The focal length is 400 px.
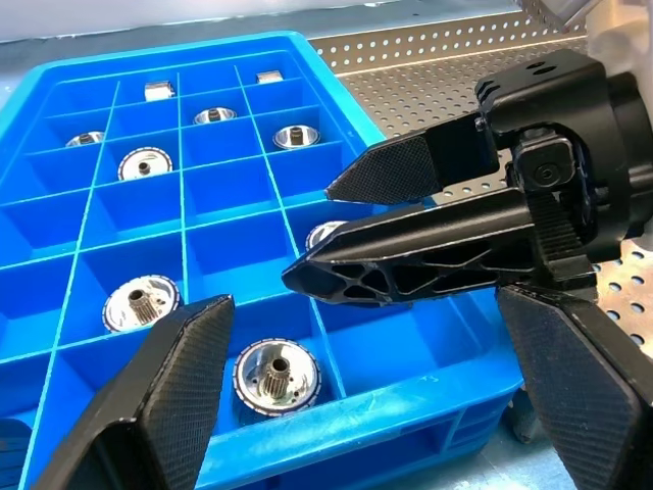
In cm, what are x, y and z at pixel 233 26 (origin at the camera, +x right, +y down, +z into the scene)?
(-12.6, -29.8, 53.3)

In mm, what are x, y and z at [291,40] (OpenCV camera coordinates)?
(-31, -179, 343)

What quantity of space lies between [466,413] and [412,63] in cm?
41.7

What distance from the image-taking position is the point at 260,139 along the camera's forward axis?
0.837 feet

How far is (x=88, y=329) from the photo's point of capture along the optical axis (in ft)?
0.573

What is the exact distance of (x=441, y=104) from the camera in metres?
0.377

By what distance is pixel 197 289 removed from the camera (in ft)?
0.622

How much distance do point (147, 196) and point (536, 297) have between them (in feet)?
0.709

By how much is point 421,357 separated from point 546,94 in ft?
0.390

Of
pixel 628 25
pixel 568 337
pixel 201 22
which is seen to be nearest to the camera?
pixel 568 337

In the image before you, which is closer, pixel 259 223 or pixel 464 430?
pixel 464 430

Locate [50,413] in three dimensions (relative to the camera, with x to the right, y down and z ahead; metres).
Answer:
(-0.094, 0.057, 0.136)

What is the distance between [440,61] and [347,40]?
0.355 feet

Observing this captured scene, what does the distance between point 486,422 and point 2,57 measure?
634mm

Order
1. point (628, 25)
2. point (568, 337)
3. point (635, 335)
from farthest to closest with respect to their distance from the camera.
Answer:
point (635, 335)
point (628, 25)
point (568, 337)

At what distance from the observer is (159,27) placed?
1.772ft

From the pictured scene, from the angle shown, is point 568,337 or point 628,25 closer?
point 568,337

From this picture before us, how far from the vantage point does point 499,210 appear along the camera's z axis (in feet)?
0.334

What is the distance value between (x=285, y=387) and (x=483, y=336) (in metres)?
0.075

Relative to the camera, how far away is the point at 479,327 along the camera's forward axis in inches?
5.53

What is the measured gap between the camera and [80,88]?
313 millimetres

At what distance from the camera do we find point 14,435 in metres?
0.143

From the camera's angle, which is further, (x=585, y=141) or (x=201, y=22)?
(x=201, y=22)
